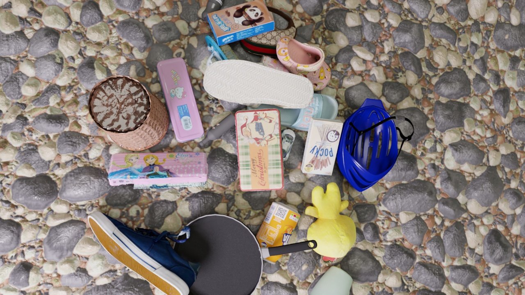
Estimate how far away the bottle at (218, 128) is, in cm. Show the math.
Edge pixels: (198, 145), (234, 117)
Physical span ≈ 11.8 cm
Span in the image = √((234 - 198)² + (145 - 117)²) = 46 px
Focal length ≈ 380 px
Depth = focal length · physical span / span in the image = 380 · 11.8 / 46 = 97.5 cm
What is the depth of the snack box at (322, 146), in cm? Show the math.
Edge pixels: (327, 119), (316, 174)
Physical span ≈ 14.7 cm
Span in the image = √((327 - 316)² + (174 - 119)²) = 56 px
Depth = focal length · physical span / span in the image = 380 · 14.7 / 56 = 99.8 cm
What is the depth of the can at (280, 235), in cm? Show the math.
Edge pixels: (290, 207), (264, 260)
Physical span ≈ 14.9 cm
Span in the image = √((290 - 264)² + (260 - 207)²) = 59 px
Depth = focal length · physical span / span in the image = 380 · 14.9 / 59 = 96.0 cm
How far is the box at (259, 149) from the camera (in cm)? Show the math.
Edge pixels: (257, 109), (262, 190)
Physical span ≈ 20.5 cm
Span in the image = √((262 - 257)² + (190 - 109)²) = 81 px
Depth = focal length · physical span / span in the image = 380 · 20.5 / 81 = 96.2 cm
